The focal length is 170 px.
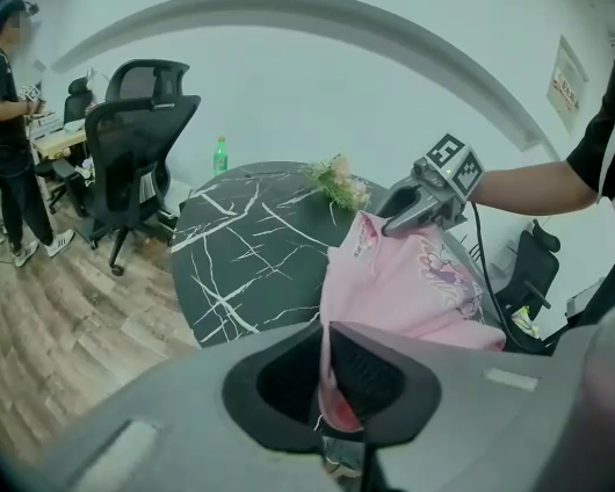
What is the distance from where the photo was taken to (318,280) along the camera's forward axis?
0.247 meters

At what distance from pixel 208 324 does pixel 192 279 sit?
0.064 meters

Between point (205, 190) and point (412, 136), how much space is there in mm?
1002

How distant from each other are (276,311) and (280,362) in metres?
0.132

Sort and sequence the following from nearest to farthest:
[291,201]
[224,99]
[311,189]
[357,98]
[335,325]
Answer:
[335,325], [291,201], [311,189], [357,98], [224,99]

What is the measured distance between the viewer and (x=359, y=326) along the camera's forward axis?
101 mm

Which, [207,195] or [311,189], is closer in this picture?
[207,195]

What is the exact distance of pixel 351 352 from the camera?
0.280ft

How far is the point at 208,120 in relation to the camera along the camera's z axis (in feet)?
2.752

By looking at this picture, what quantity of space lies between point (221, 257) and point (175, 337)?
0.852 meters

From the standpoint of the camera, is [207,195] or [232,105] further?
[232,105]

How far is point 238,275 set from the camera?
219mm

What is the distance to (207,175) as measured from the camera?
1.070m

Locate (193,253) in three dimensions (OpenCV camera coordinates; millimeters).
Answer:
(-158, 12, 222)

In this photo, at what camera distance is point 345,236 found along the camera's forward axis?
0.345 m

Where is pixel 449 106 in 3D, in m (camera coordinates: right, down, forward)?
(0.747, -0.745, 0.594)

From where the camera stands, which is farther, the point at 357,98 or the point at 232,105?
the point at 232,105

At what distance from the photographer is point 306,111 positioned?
2.522 ft

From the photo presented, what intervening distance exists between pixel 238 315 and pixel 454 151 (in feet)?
1.178

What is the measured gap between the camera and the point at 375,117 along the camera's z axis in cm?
73.2

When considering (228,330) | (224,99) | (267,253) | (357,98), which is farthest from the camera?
(224,99)

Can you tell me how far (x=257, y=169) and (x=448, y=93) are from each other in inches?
41.40

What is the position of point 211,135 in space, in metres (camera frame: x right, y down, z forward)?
(-0.599, -0.667, 0.897)
